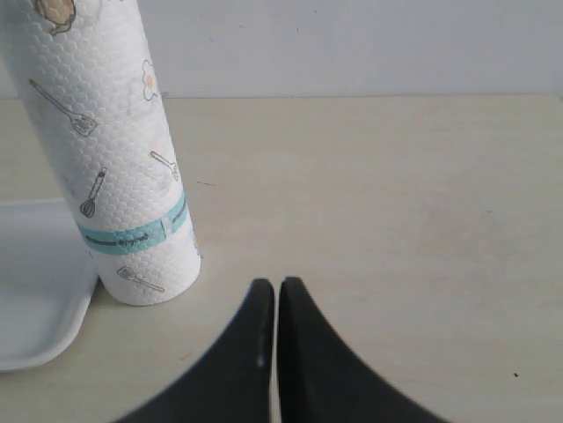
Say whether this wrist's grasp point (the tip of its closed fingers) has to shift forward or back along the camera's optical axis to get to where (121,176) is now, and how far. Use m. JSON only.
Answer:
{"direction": "forward", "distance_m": 0.156}

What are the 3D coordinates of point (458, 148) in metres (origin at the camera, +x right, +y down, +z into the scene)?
(0.216, -0.054, 0.527)

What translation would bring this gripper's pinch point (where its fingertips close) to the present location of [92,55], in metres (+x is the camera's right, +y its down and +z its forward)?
(-0.099, -0.105, 0.113)

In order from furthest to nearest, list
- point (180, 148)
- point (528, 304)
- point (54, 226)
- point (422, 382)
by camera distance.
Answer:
1. point (180, 148)
2. point (54, 226)
3. point (528, 304)
4. point (422, 382)

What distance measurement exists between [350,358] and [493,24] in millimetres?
625

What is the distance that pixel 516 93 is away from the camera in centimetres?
63.8

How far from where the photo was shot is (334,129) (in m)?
0.58

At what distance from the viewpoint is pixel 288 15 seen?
59.7cm

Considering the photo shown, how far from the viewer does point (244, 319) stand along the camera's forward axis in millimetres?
92

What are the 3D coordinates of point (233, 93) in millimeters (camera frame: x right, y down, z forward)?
(-72, -154, 673)

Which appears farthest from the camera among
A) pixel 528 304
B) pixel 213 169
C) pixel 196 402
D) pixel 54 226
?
pixel 213 169

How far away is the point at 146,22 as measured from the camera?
2.031ft

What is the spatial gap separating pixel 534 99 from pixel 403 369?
510mm

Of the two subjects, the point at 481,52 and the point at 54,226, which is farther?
the point at 481,52

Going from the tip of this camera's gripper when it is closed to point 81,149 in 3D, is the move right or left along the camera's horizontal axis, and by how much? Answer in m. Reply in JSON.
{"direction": "left", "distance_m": 0.118}

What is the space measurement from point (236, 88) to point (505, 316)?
1.596 ft

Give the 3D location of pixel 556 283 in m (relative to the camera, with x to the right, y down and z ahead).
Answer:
(0.220, 0.072, 0.348)

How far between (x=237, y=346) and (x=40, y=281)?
35.1cm

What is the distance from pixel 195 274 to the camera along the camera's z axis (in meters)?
0.37

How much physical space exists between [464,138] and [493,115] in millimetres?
88

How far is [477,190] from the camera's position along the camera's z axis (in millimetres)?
455

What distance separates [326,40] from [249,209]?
30.2 cm

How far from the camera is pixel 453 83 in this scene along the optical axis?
2.081 feet

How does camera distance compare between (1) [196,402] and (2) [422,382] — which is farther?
(2) [422,382]

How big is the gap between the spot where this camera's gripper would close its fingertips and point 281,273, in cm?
25.1

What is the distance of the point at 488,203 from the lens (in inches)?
17.21

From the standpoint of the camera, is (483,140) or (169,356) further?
(483,140)
